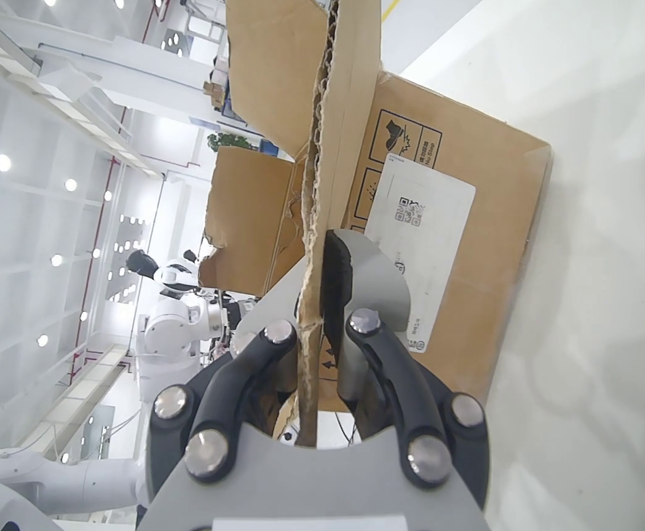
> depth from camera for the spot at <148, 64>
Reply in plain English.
Close to 4.95 m.
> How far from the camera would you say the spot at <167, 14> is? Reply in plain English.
I'd estimate 6.50 m.
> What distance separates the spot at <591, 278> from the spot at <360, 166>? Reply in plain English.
About 0.17 m, straight-line.
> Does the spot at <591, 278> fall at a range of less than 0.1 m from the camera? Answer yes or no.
No.
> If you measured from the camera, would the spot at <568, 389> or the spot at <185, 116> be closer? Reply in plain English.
The spot at <568, 389>, it seems.
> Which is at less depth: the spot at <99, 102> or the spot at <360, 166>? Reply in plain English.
The spot at <360, 166> is closer to the camera.
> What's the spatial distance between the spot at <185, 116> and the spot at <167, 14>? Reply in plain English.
Around 3.55 m.
